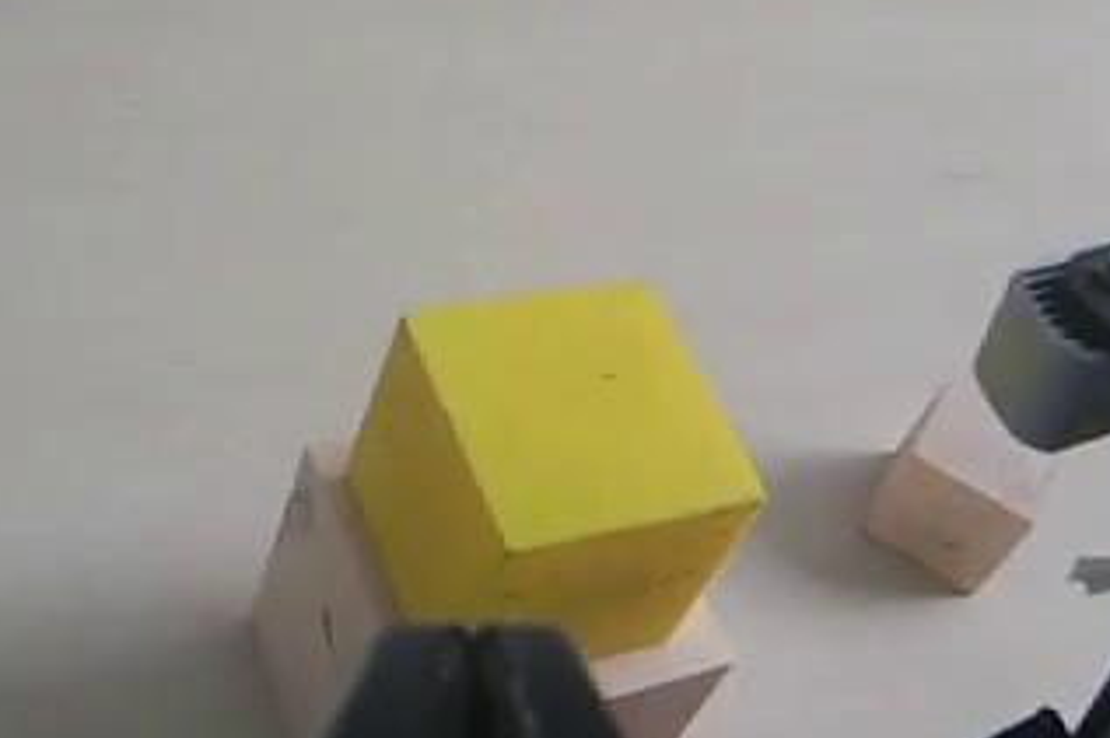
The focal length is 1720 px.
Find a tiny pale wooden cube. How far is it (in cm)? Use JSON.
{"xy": [961, 487], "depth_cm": 50.8}
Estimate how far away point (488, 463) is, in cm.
33.7
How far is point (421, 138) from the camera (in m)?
0.605
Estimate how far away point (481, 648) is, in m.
0.111
